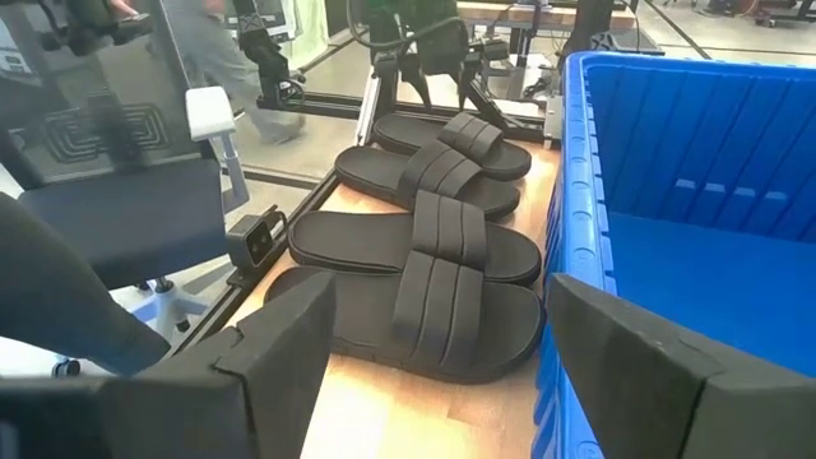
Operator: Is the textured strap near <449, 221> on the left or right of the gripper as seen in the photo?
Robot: right
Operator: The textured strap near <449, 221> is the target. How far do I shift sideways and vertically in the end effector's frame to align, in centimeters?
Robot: 3.5 to the right / 9.4 down
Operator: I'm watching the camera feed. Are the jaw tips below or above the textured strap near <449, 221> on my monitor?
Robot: below
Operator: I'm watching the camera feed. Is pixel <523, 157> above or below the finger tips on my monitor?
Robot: above
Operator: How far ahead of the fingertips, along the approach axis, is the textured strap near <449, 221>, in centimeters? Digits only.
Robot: 32.4
